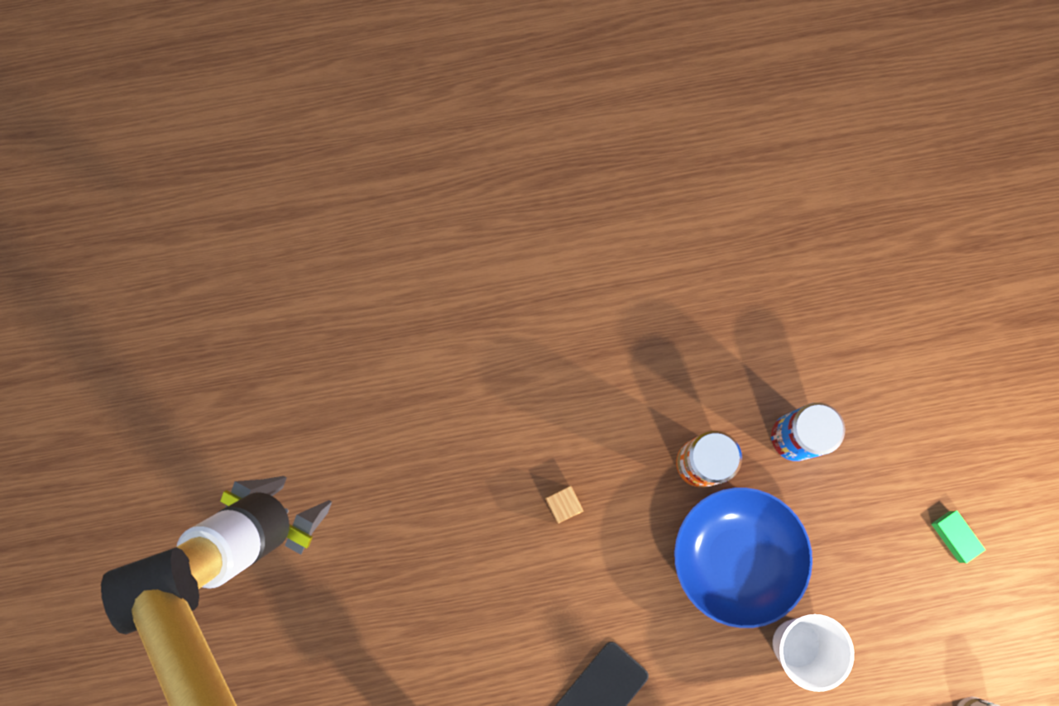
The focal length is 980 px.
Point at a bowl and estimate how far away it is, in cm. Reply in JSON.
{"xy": [743, 557], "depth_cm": 132.3}
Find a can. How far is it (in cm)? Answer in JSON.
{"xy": [709, 459], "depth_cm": 122.9}
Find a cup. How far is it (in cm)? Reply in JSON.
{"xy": [814, 651], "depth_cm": 130.0}
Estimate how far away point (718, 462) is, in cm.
122.8
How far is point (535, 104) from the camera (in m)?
1.445
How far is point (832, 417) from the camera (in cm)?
123.8
